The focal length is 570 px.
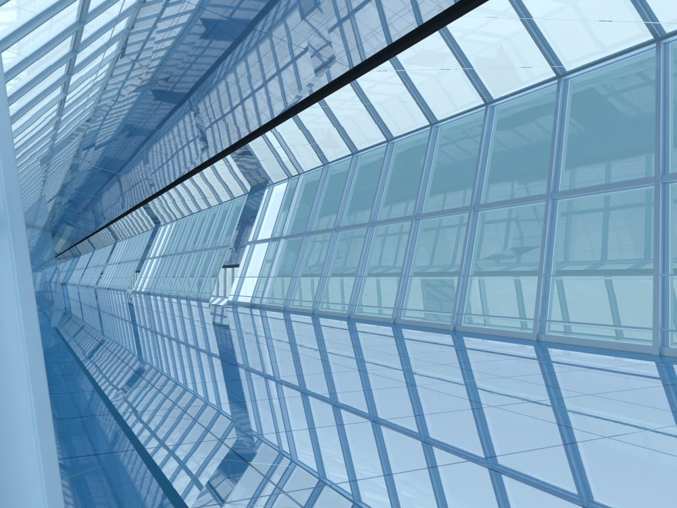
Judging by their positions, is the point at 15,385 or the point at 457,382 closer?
the point at 15,385

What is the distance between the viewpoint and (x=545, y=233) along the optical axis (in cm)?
975

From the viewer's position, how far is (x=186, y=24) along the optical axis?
692 cm

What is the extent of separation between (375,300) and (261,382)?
3439cm

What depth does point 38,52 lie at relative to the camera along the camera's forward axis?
876 cm

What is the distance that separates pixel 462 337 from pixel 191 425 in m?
6.48

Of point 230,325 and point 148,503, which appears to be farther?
point 230,325

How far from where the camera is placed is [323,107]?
944 cm

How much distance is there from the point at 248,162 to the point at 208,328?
5.18m

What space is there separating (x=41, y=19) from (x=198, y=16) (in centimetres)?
260

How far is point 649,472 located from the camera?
3.15 meters

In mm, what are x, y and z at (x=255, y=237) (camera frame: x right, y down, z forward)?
(-2895, -578, 20586)

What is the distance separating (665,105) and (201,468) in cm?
824

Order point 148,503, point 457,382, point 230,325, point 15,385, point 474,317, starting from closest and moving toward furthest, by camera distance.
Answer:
1. point 15,385
2. point 148,503
3. point 457,382
4. point 230,325
5. point 474,317

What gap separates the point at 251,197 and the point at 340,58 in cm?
1522

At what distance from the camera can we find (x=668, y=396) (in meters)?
5.07

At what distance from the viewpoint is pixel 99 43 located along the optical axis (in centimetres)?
801

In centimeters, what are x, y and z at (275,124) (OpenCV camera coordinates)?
(-119, -235, 1058)

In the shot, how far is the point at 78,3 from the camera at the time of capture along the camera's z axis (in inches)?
270

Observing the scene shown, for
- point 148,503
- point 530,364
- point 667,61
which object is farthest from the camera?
point 667,61

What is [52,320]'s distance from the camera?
44.2ft

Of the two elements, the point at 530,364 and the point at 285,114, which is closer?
the point at 530,364

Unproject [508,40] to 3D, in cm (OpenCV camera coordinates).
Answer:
(224, -270, 704)
